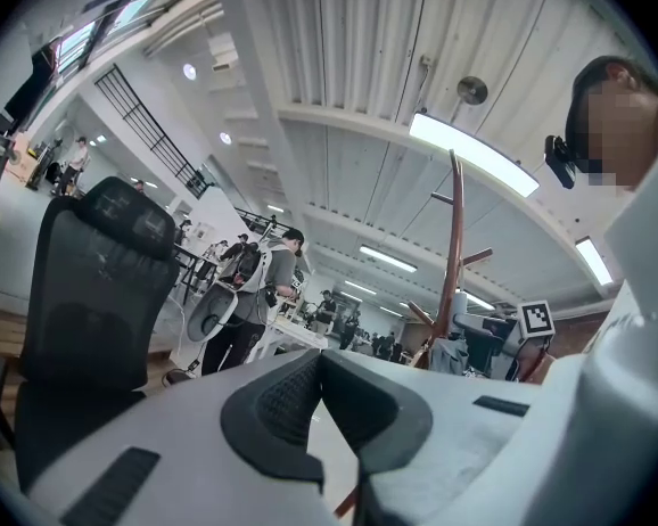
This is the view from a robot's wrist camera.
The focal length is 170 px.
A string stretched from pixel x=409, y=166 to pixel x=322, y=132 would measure 1.12 meters.
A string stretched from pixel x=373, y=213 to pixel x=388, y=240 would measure 0.66 meters.
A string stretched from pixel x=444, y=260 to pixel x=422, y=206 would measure 1.48 meters.
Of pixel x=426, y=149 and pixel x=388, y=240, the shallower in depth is pixel x=426, y=149.
